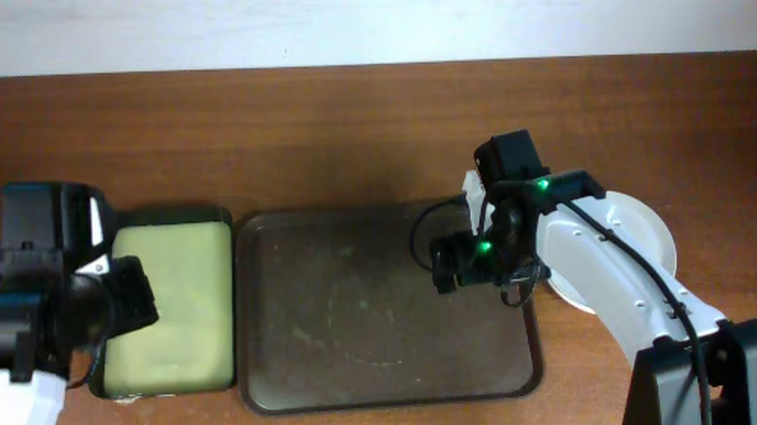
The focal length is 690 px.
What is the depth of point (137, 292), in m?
0.614
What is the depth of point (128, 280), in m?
0.613
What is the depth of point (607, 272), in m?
0.538
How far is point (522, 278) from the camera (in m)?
0.804
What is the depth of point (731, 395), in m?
0.507
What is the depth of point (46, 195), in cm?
48.8
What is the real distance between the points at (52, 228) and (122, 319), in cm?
14.5
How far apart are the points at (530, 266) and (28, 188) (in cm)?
54.5
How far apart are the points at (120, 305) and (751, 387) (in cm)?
49.2
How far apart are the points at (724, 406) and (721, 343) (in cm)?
4.7
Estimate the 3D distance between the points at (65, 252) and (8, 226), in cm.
4.3
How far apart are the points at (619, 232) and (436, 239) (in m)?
0.274
